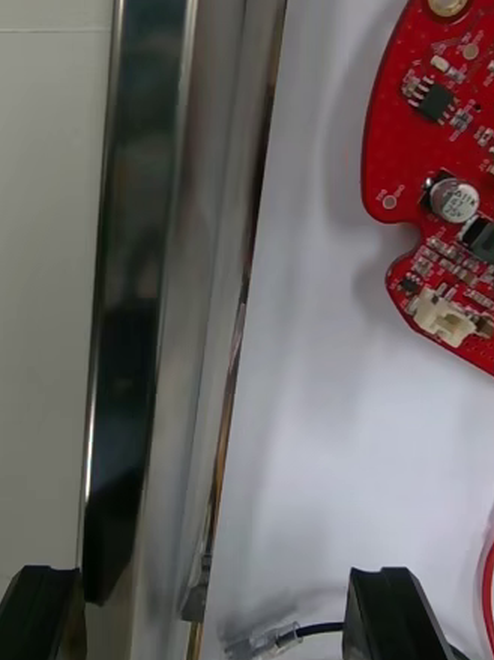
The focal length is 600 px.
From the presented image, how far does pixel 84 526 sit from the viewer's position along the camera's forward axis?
10.1 cm

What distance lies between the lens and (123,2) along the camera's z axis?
7.3cm

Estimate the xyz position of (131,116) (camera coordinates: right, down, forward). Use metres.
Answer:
(-0.016, -0.029, 0.078)

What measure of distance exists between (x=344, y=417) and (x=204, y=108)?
2.74 inches

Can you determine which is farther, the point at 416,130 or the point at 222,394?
the point at 222,394

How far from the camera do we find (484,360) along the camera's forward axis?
0.362 feet

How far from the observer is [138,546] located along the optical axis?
0.334 feet

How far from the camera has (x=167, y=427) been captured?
0.323 ft

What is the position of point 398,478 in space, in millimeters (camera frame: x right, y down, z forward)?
(32, 31, 128)

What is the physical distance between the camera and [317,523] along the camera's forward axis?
0.439 feet

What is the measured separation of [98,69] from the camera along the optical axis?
0.339 ft

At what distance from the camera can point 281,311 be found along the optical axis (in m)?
0.117

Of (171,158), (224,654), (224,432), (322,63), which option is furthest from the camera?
(224,654)

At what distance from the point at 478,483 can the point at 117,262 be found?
0.293 ft

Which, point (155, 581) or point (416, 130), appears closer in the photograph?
point (416, 130)

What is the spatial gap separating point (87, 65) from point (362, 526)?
11.0 cm

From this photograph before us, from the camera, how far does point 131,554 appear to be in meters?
0.102

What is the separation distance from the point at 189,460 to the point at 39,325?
0.043m

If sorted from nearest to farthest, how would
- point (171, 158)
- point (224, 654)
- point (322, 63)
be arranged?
1. point (171, 158)
2. point (322, 63)
3. point (224, 654)

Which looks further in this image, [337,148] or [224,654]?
[224,654]

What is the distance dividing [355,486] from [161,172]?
0.268ft

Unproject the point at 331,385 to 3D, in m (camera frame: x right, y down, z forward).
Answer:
(0.017, 0.011, 0.122)

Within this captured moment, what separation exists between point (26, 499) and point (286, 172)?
0.096 meters
